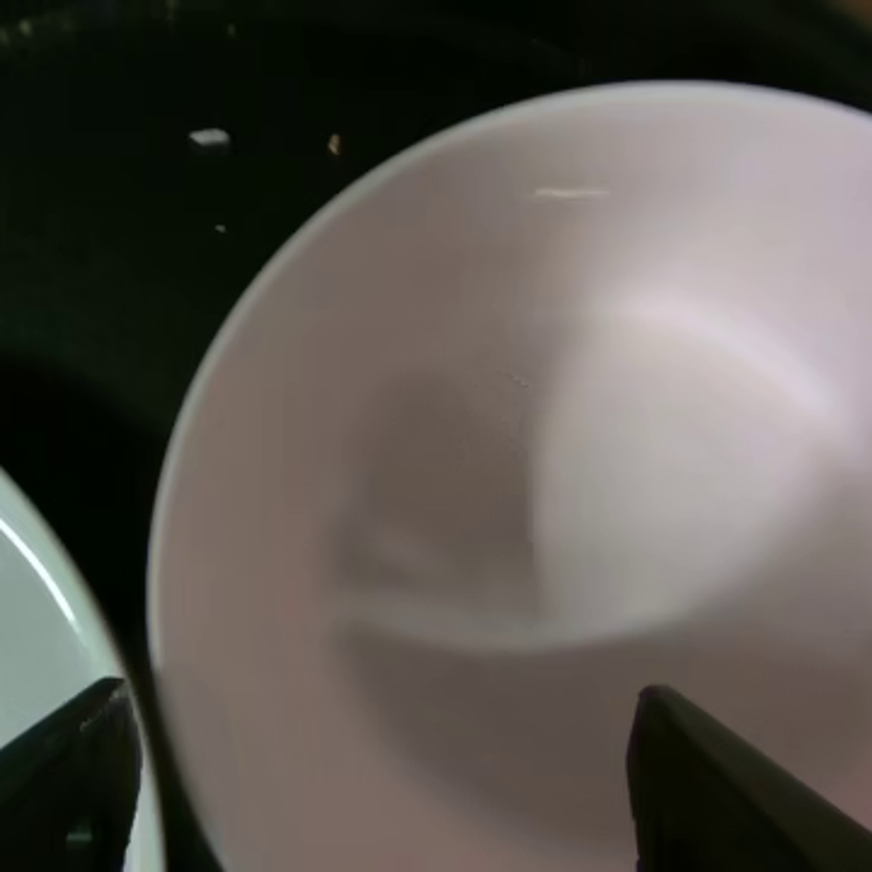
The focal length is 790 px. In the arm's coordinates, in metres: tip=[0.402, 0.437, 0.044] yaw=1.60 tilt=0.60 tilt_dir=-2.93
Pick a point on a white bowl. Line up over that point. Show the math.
White bowl: pixel (672, 408)
Going straight down, the gripper lands at: (399, 674)
Error right in the image ≈ 0.047 m
Error up in the image ≈ 0.045 m
Image right, in the arm's axes = (cos(yaw), sin(yaw)) = (cos(1.60), sin(1.60)) = (-0.029, 1.000)
Image up, in the arm's axes = (-sin(yaw), cos(yaw)) = (-1.000, -0.029)
Move = error right · image right + error up · image up = 0.047 · (-0.029, 1.000) + 0.045 · (-1.000, -0.029) = (-0.046, 0.046) m
Goal = tip + move = (0.402, 0.437) + (-0.046, 0.046) = (0.356, 0.483) m
Distance to move = √((-0.046)² + 0.046²) = 0.065 m
Lined up to begin with (within 0.02 m)? 0.065 ≥ 0.02, so no
